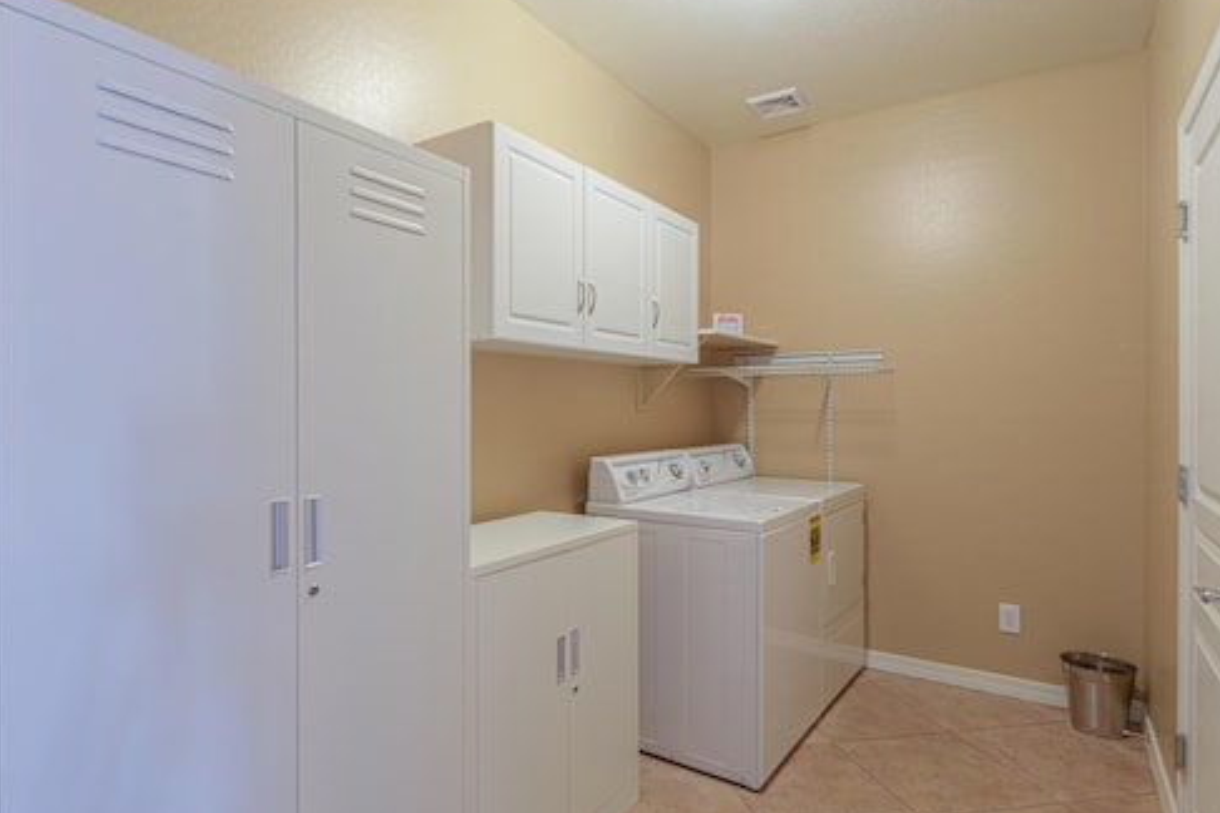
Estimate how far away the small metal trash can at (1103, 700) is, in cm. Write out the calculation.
Opposite edges: (1098, 652), (1098, 737)
True span ≈ 31.4 cm
Apparent span = 737 − 652 = 85 px
Focal length ≈ 760 px
Depth = focal length × true span ÷ apparent span = 760 × 31.4 ÷ 85 = 280.8 cm
